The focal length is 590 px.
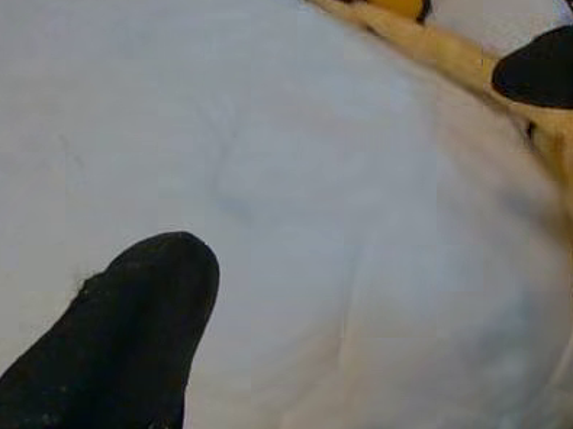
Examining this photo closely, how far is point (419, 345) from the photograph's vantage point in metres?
0.279

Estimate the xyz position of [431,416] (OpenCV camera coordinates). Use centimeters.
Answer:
(7.0, 9.8, 27.5)

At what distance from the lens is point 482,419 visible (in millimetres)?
282

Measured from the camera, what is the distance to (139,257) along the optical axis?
9.2 centimetres

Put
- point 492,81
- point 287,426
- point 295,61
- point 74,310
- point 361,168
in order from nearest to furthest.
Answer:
1. point 74,310
2. point 492,81
3. point 287,426
4. point 361,168
5. point 295,61

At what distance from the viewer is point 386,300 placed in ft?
0.939

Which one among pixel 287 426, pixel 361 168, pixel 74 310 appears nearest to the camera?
pixel 74 310

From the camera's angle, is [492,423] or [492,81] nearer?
[492,81]

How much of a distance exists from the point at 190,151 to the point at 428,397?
193mm

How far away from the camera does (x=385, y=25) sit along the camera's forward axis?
1.255 ft

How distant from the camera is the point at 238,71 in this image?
0.388 meters

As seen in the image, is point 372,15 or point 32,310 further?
point 372,15

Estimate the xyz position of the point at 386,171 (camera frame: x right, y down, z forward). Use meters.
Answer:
(0.056, -0.023, 0.324)

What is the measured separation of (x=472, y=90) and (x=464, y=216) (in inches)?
3.54

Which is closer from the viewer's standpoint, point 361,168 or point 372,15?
point 361,168

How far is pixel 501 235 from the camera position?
29.8 centimetres

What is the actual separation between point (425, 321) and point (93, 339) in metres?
0.233

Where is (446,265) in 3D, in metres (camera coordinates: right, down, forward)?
(0.082, 0.027, 0.292)

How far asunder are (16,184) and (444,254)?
0.251 m

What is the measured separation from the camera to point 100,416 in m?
0.065

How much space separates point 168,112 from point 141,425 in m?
0.321

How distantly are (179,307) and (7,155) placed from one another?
33.2cm

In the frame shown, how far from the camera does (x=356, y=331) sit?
0.281 metres
